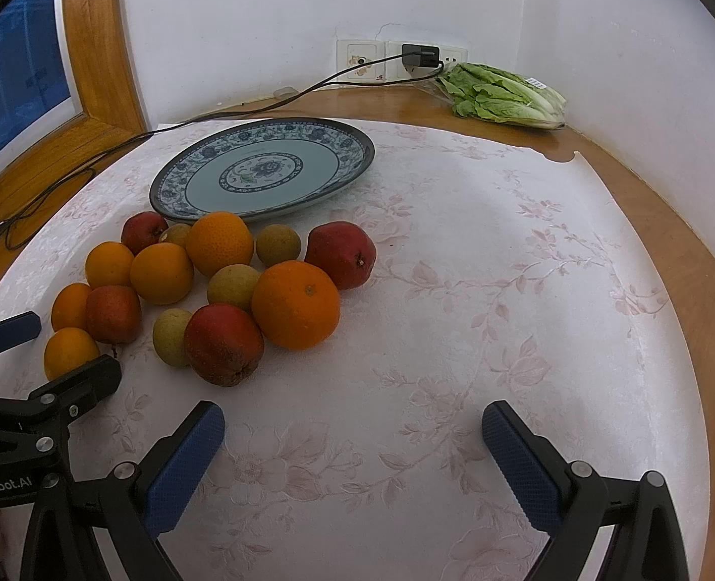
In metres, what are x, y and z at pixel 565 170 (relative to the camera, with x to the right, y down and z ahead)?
(0.222, -0.134, 0.264)

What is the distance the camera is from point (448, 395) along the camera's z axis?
115 mm

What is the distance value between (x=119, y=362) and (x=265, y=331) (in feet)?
0.278

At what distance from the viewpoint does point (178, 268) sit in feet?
0.432

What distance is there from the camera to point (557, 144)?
350 mm

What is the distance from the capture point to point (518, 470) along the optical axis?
0.074 metres

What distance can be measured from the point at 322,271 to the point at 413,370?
5.4 centimetres

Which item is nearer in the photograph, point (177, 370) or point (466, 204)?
point (177, 370)

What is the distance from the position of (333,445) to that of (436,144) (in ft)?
0.914

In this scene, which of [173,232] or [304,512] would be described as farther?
[173,232]

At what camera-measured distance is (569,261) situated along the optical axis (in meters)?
0.166

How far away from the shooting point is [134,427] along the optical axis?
3.91 inches

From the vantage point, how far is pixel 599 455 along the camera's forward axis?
90 mm

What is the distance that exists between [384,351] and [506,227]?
4.88 inches

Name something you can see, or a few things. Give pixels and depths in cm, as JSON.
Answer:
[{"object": "empty blue-patterned plate", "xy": [262, 168], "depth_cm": 22.7}, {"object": "bagged lettuce", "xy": [502, 98], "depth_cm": 34.7}, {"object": "red apple", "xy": [222, 350], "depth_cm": 10.0}, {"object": "plug", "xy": [419, 55], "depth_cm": 39.5}]

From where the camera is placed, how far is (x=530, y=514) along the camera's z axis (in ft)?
0.200

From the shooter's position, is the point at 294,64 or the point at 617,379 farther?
the point at 294,64

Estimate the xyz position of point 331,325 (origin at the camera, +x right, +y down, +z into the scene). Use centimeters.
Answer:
(-1.0, 1.3, 11.7)
